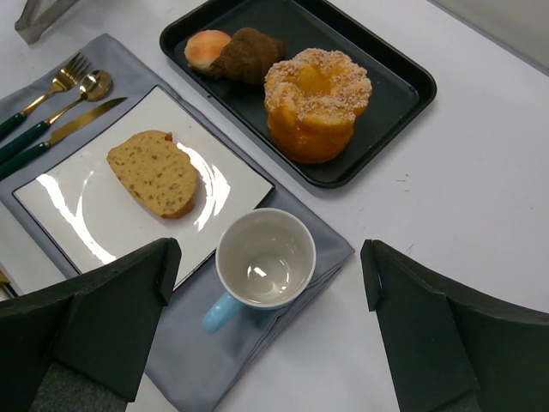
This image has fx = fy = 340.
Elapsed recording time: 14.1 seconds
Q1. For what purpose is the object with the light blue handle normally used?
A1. It is normally used for drinking beverages.

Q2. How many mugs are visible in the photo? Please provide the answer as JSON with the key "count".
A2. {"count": 1}

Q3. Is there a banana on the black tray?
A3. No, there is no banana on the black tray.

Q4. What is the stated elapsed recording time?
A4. The stated elapsed recording time is 14.1 seconds.

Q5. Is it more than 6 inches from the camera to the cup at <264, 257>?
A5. yes

